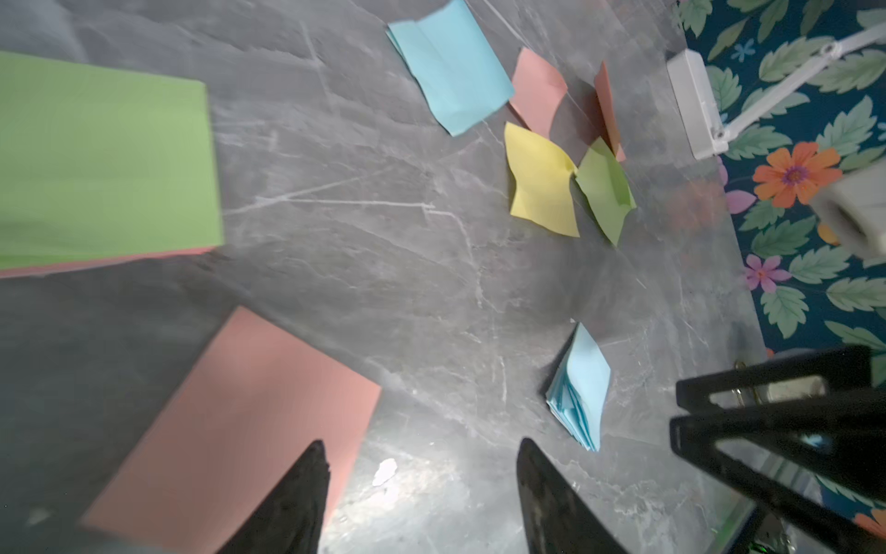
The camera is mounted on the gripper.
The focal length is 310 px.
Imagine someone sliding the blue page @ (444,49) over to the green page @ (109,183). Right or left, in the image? left
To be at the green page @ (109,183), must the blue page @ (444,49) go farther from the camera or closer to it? closer
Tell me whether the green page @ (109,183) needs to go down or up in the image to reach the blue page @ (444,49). up
